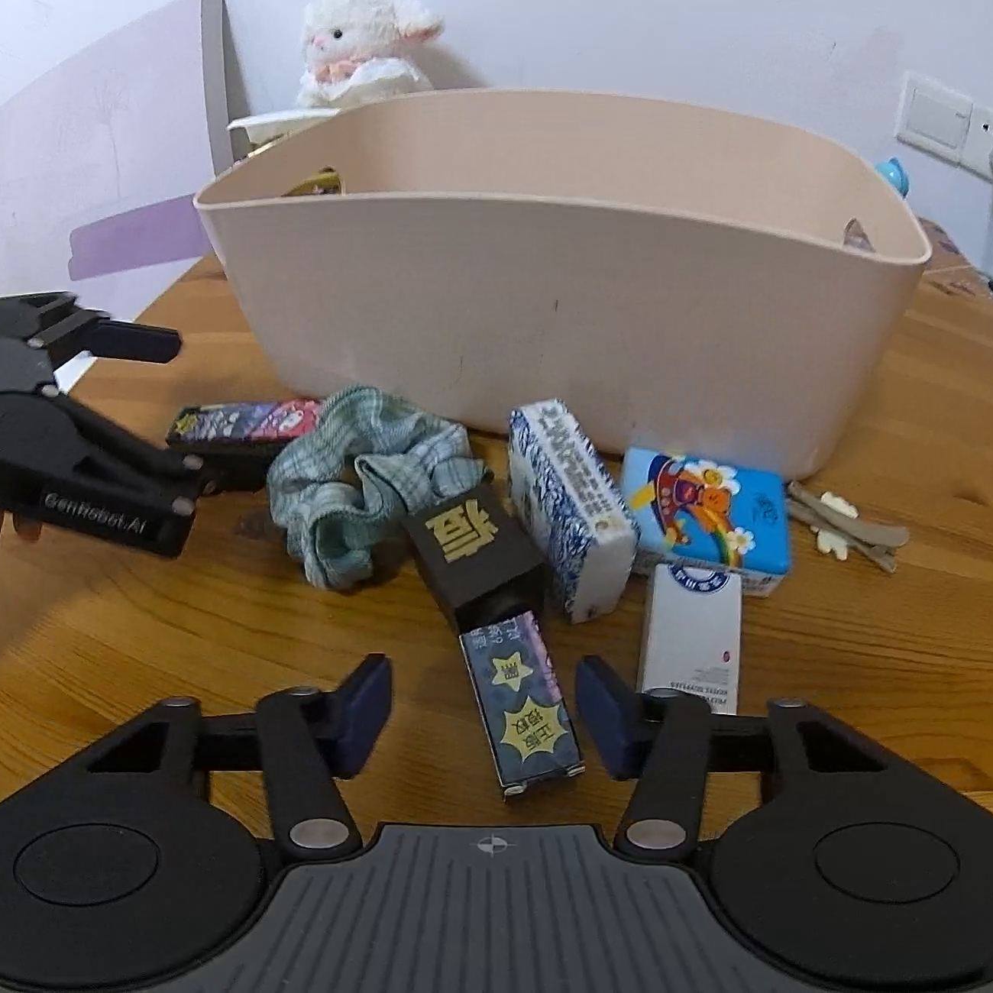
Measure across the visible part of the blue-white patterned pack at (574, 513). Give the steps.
True span ~ 7.5 cm
Opposite edges: (524, 406), (617, 604)
Apparent span = sqrt((617 - 524)**2 + (604 - 406)**2) = 219 px
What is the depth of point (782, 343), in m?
0.160
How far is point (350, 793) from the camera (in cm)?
16.9
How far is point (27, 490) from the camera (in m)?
0.130
